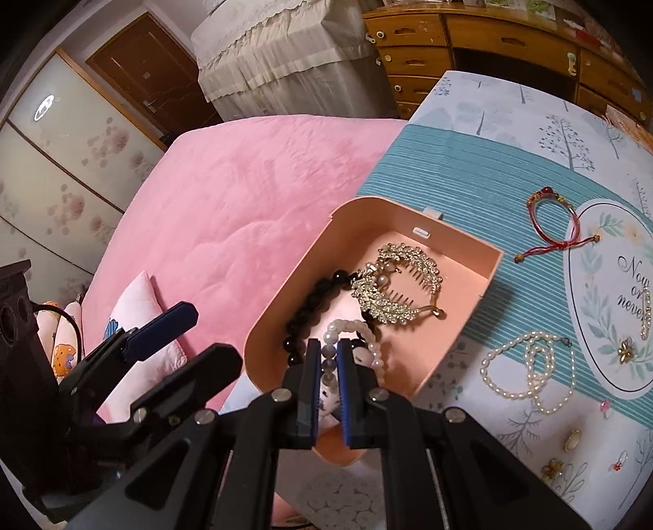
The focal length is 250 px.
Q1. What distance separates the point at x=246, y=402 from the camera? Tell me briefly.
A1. Close to 219 millimeters.

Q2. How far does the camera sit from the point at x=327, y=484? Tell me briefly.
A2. Depth: 160 millimeters.

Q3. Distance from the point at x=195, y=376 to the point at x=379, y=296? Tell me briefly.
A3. Straight line: 138 millimeters.

